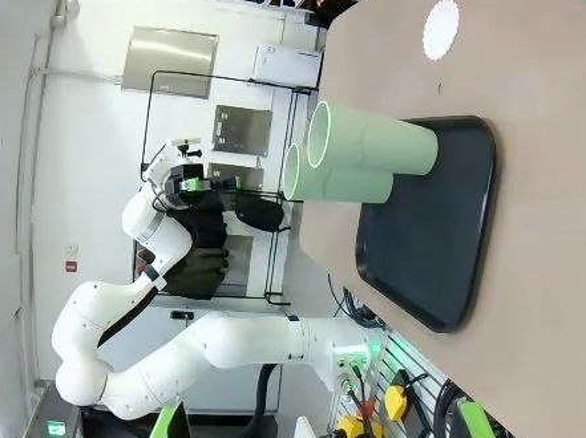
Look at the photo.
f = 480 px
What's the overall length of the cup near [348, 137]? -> I'd guess 17.4cm.
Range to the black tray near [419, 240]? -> Looks like 65.3cm.
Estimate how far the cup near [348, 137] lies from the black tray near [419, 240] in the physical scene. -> It's about 18.1cm.
